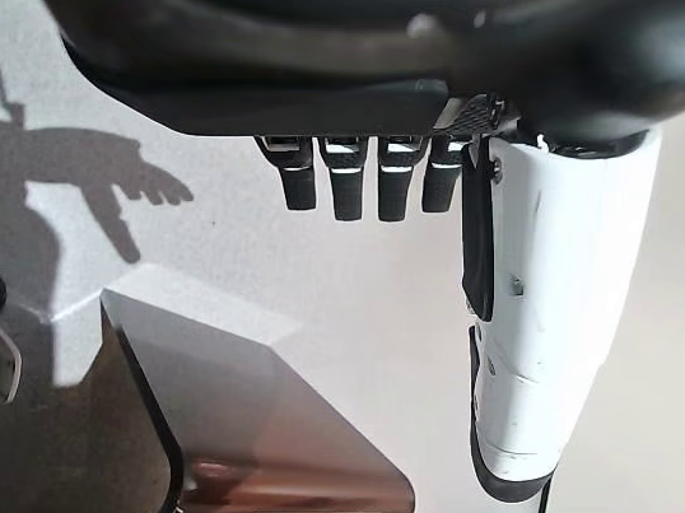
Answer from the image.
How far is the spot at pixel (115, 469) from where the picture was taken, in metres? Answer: 0.593 metres
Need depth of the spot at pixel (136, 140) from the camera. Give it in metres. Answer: 0.566 metres
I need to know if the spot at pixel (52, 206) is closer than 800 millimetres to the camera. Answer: Yes
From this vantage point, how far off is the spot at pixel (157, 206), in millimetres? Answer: 593 millimetres
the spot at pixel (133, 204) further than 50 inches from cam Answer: No
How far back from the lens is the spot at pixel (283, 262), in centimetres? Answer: 74.4 centimetres
